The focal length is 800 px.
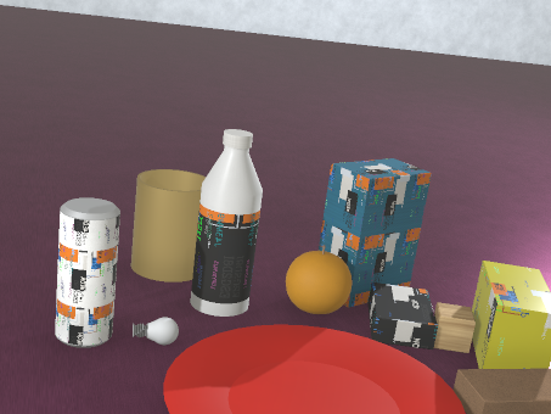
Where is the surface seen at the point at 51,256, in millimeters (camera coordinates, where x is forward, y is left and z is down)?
(962, 264, 58)

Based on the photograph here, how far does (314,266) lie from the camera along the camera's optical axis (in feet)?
2.842

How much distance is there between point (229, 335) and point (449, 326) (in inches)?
9.23

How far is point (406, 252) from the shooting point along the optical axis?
0.959m

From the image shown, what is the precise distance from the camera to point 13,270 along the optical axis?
911 millimetres

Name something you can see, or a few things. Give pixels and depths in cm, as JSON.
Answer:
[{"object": "bulb", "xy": [158, 330], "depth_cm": 77.5}, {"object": "mug", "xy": [166, 224], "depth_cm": 91.1}, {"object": "can", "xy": [86, 272], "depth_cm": 73.7}, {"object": "box", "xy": [401, 315], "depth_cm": 85.0}]

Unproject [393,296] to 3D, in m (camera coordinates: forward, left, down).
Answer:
(0.897, -0.133, 0.101)

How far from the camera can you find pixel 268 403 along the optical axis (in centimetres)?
70.1

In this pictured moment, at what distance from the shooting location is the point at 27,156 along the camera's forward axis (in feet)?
4.404

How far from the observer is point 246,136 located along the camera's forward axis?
2.699ft

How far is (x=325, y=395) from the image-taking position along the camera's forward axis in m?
0.725

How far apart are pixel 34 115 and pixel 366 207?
3.123 ft

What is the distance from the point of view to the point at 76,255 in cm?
73.2

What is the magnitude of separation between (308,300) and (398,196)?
162mm

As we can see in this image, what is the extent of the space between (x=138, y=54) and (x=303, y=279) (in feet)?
6.089
